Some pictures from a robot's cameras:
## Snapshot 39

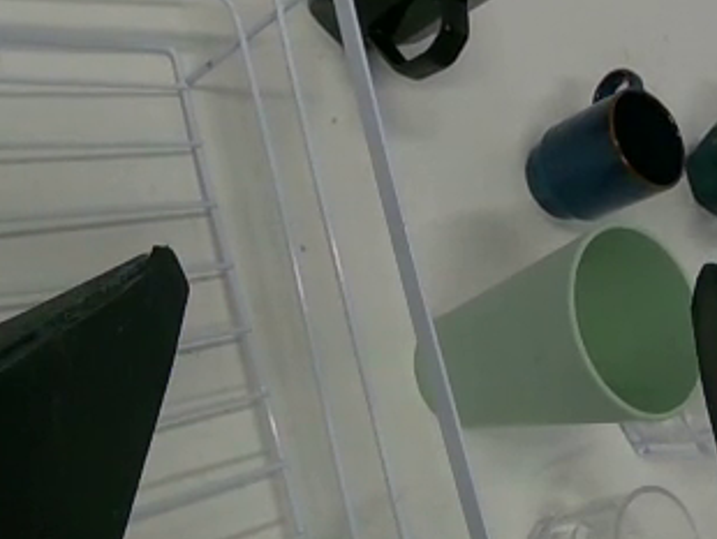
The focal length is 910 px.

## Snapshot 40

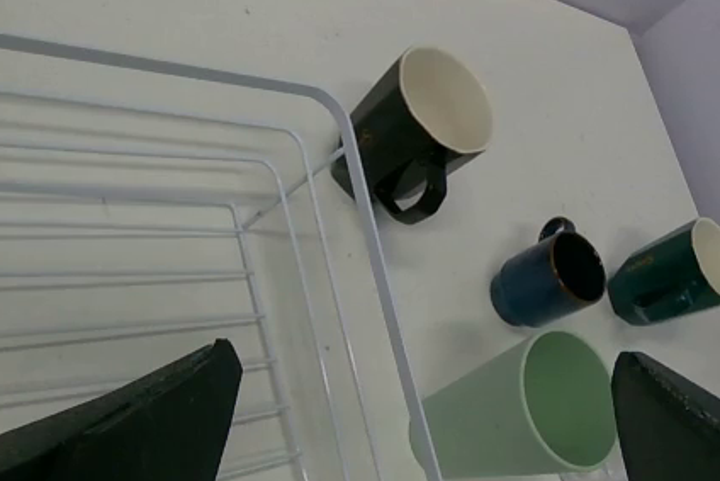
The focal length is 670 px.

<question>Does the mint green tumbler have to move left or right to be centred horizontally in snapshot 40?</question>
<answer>left</answer>
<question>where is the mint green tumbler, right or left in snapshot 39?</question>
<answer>right</answer>
